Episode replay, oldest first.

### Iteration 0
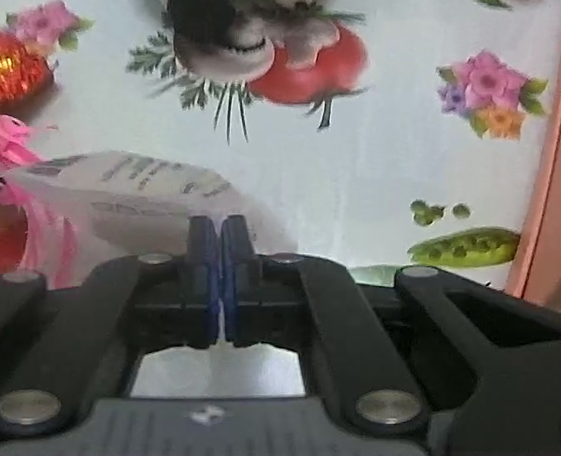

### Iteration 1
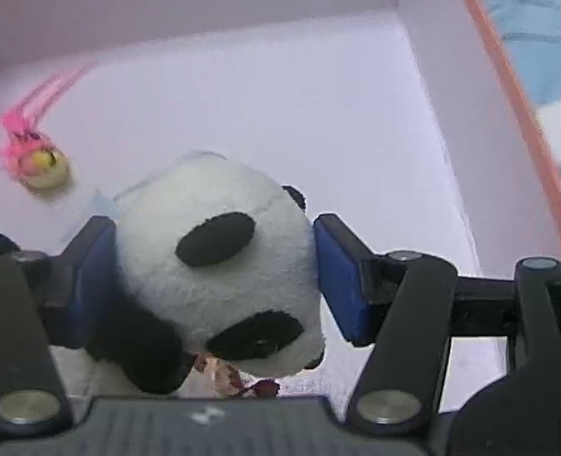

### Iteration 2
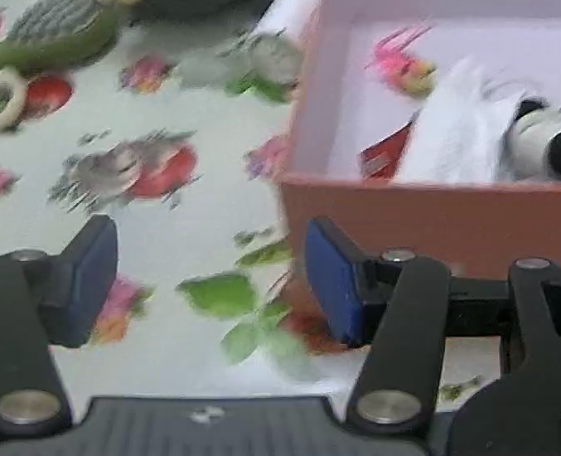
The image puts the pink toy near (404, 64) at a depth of 19.6 inches.
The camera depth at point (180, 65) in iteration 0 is 12.1 inches.
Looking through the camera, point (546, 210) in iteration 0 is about 8.6 inches away.
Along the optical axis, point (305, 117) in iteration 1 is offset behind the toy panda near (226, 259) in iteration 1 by 9.7 inches.
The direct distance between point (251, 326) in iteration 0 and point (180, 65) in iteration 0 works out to 9.2 inches.
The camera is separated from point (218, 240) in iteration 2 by 17.0 inches.
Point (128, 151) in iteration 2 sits 19.8 inches from the camera.
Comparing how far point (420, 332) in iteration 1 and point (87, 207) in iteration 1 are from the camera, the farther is point (87, 207) in iteration 1.
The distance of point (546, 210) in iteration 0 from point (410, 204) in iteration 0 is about 2.5 inches.
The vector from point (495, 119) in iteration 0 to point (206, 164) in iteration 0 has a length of 5.6 inches.
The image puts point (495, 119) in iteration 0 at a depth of 11.3 inches.
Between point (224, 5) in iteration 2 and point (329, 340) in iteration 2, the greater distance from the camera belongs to point (224, 5) in iteration 2.
